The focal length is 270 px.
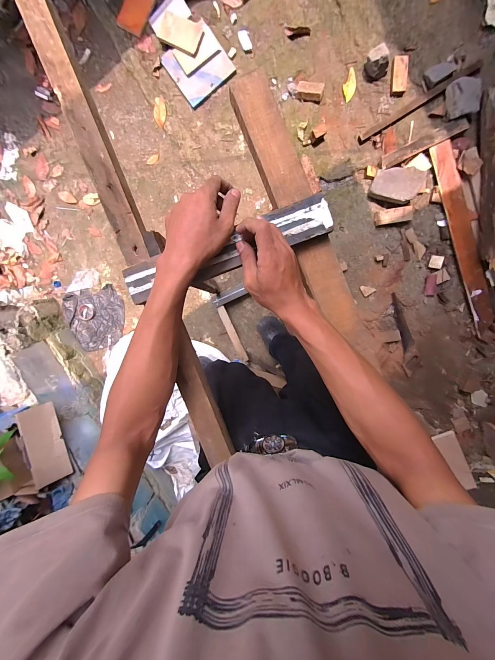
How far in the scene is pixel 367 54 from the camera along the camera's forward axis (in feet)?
3.71

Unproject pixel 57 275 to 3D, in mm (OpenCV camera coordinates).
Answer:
(-1018, -294, 1426)

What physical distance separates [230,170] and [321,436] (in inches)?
49.55

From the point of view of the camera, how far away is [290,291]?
13.86 inches

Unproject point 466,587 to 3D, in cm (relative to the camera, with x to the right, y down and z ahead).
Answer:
(16.4, 19.3, 20.0)

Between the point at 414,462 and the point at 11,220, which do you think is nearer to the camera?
the point at 414,462

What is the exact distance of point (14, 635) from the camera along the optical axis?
0.562ft

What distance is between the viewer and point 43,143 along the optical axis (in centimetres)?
133.1

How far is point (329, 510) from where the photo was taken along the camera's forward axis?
270 mm

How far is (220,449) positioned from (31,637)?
0.919ft

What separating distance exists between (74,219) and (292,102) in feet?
3.94

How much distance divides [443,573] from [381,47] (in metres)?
1.60

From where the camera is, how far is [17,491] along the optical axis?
1.10 m

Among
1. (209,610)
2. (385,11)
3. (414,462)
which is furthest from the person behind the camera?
(385,11)

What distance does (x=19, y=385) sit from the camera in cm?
114.8

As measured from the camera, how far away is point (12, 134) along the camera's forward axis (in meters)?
1.33

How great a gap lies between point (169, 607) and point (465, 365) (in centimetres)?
166.1

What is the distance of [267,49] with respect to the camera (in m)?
1.17

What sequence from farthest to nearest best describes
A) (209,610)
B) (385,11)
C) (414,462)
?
1. (385,11)
2. (414,462)
3. (209,610)

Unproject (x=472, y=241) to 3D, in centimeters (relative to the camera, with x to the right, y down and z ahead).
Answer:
(100.5, -39.6, 119.0)

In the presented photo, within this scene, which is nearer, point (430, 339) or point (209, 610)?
point (209, 610)

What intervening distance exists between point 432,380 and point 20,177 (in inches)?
93.09
